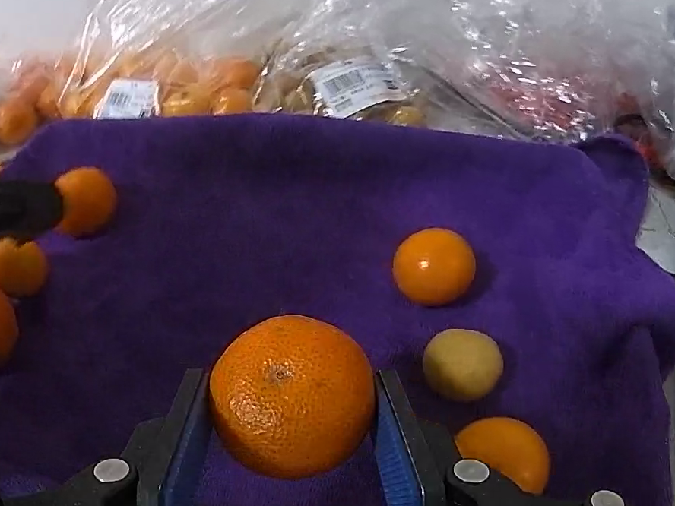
Between the small orange @ <435, 261> and the large orange @ <292, 388>, which is nearer the lens?
[A] the large orange [B] the small orange
Answer:
[A]
I'd like to know the width of the large orange @ <292, 388>.
[A] 1.5 cm [B] 3.9 cm [C] 2.4 cm
Answer:
[B]
I'd like to know the width of the small orange @ <435, 261>.
[A] 6.9 cm [B] 4.7 cm [C] 10.0 cm [D] 3.3 cm
Answer:
[D]
In this image, which is closer: the pale yellow fruit @ <461, 361> or the purple towel?
[A] the purple towel [B] the pale yellow fruit
Answer:
[B]
